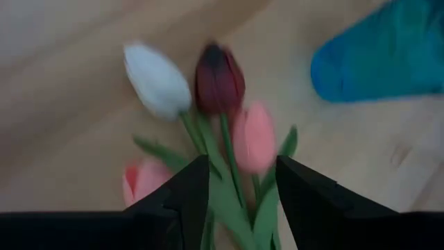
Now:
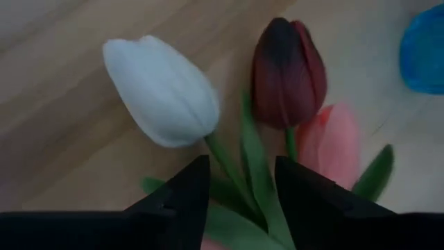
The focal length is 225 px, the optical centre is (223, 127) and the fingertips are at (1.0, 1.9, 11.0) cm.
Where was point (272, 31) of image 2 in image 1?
[208, 51]
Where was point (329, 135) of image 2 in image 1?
[251, 122]
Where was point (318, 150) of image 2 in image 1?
[244, 131]
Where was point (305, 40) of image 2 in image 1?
[229, 57]
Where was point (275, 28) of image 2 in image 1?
[210, 49]
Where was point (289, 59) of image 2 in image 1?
[219, 67]
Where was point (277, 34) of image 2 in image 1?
[211, 52]
